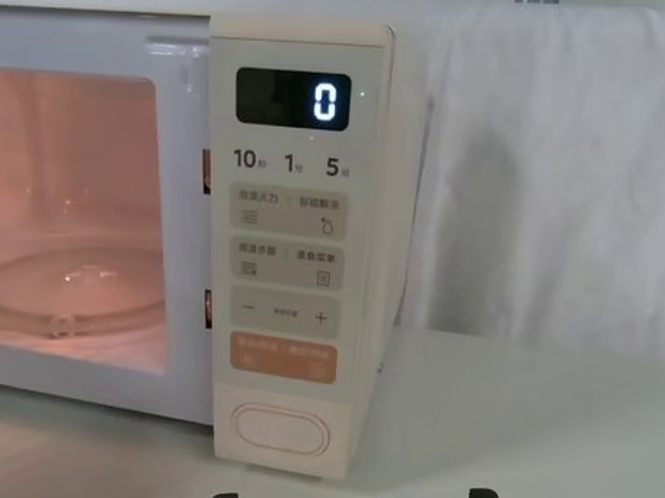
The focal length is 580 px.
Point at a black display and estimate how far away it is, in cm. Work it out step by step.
Pixel: (274, 96)
Edges: (237, 94), (350, 103)
Size in pixels = sqrt((350 - 237)^2 + (103 - 94)^2) = 113 px
Physical size ≈ 5.1 cm
Depth = focal length * physical size / size in pixels = 580 * 5.1 / 113 = 26.2 cm
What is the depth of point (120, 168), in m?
0.601
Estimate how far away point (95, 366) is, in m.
0.371
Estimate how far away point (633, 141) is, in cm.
54.9
